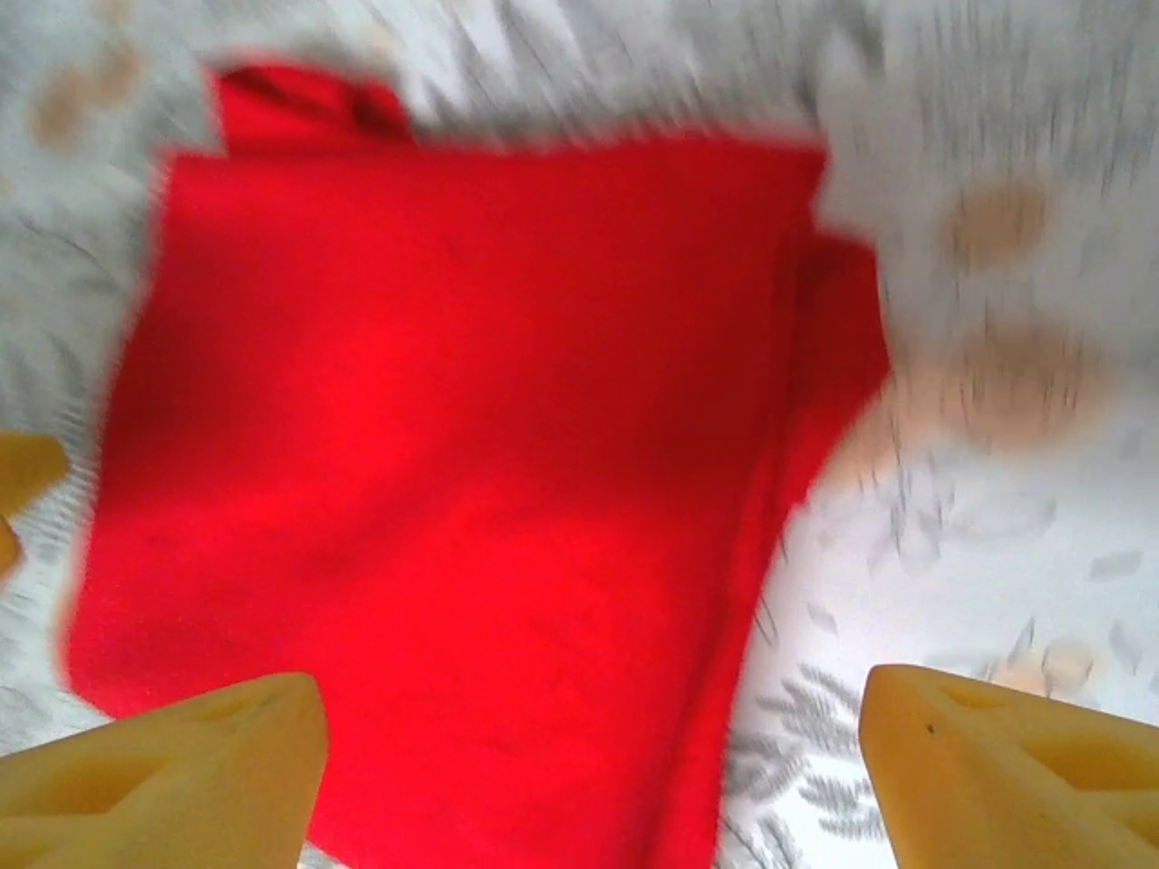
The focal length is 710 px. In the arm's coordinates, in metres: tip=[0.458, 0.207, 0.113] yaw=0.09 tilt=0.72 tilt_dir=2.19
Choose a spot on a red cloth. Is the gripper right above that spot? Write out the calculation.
Red cloth: pixel (473, 424)
Where the gripper would land: (727, 638)
Error right in the picture ≈ -0.062 m
Error up in the picture ≈ 0.055 m
Picture right, in the arm's axes = (cos(yaw), sin(yaw)) = (cos(0.09), sin(0.09)) = (0.996, 0.090)
Picture up, in the arm's axes = (-sin(yaw), cos(yaw)) = (-0.090, 0.996)
Move = error right * picture right + error up * picture up = -0.062 * (0.996, 0.090) + 0.055 * (-0.090, 0.996) = (-0.067, 0.049) m
Target = tip + move = (0.458, 0.207) + (-0.067, 0.049) = (0.391, 0.256) m
Length of the move = sqrt((-0.067)^2 + 0.049^2) = 0.083 m
Lined up (within 0.02 m)? 0.083 >= 0.02, so no
